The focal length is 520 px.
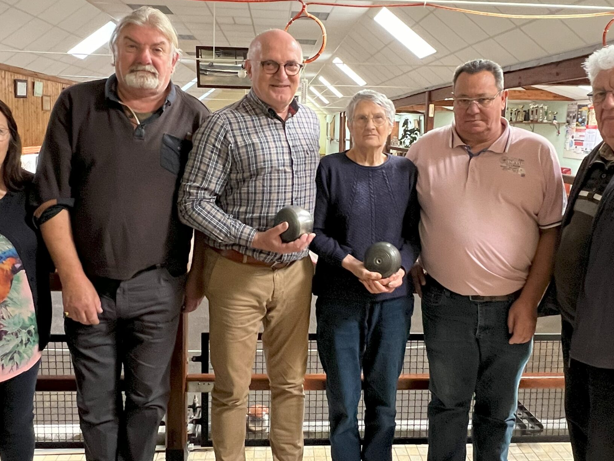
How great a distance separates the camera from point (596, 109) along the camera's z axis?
152 cm

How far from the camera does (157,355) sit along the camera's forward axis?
174 centimetres

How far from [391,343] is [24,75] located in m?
10.5

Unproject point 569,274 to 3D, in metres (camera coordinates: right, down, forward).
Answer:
(0.81, 0.13, 1.61)

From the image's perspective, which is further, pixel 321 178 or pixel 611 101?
pixel 321 178

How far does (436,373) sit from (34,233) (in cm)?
139

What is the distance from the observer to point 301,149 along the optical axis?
5.65ft

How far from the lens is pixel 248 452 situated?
2.26 m

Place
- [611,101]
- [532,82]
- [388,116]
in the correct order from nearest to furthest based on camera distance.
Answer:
[611,101] → [388,116] → [532,82]

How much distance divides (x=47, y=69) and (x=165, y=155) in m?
10.2

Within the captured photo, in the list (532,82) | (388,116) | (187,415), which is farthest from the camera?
(532,82)

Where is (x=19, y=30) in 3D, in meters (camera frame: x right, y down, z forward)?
(-4.30, -2.99, 7.47)

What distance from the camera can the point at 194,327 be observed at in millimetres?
5293

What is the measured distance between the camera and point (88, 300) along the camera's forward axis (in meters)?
1.61

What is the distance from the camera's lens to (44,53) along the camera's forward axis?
333 inches

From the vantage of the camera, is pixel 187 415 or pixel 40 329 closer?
pixel 40 329

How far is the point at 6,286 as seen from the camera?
1.53m

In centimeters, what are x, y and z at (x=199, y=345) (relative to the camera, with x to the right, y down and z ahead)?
(-99, 105, 491)

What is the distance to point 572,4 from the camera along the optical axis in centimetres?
465

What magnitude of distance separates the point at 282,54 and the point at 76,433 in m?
1.87

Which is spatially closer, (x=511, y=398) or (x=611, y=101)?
(x=611, y=101)

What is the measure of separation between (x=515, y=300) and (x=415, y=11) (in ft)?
20.9

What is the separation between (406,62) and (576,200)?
843 cm
